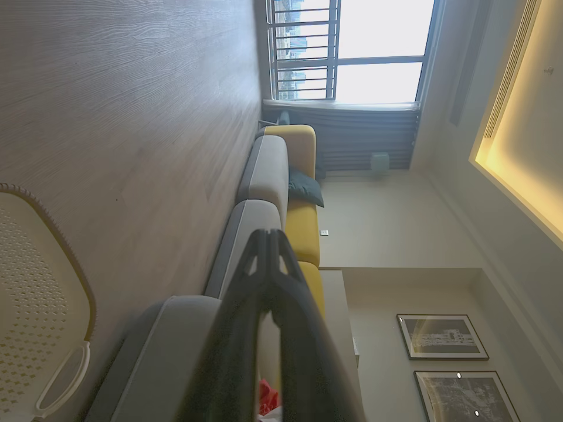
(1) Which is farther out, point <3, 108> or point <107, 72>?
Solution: point <107, 72>
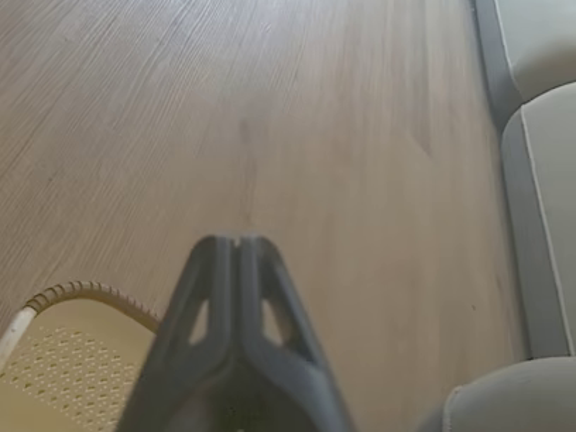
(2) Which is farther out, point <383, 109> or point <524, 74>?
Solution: point <524, 74>
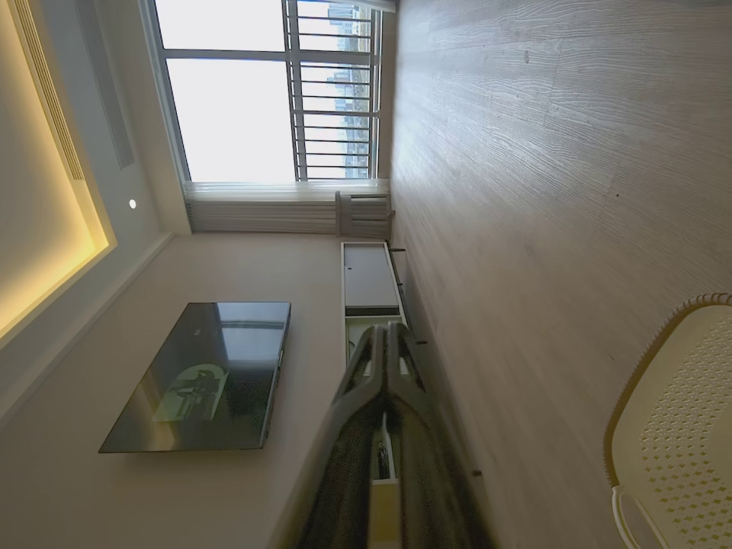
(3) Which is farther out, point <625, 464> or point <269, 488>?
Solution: point <269, 488>
